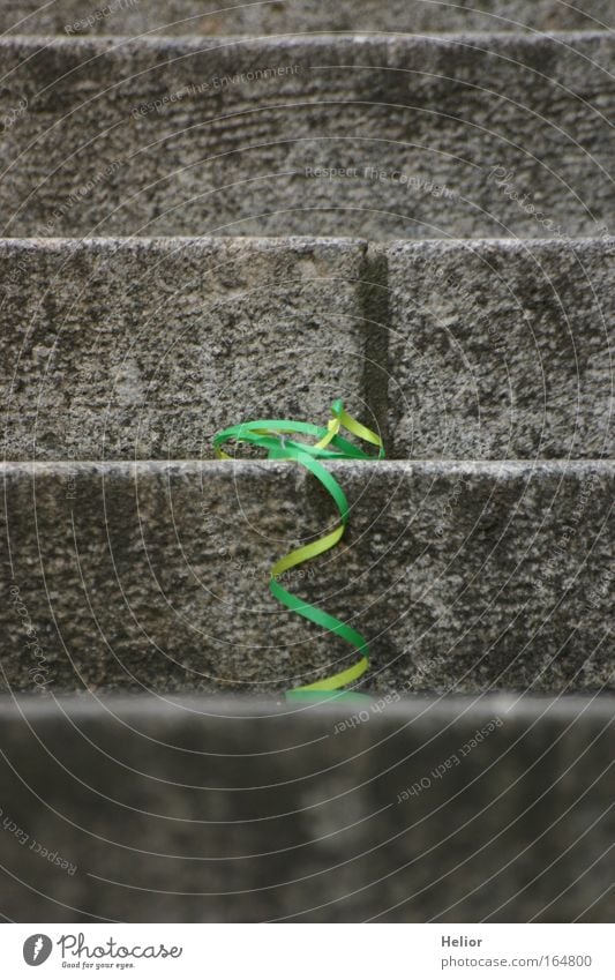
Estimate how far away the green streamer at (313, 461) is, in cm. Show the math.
Edges: (256, 419), (343, 692)
Physical span ~ 18.0 cm
Apparent span = sqrt((343 - 256)**2 + (692 - 419)**2) = 287 px
Focal length ~ 3820 px
Distance = focal length * physical span / apparent span = 3820 * 18.0 / 287 = 239.6 cm
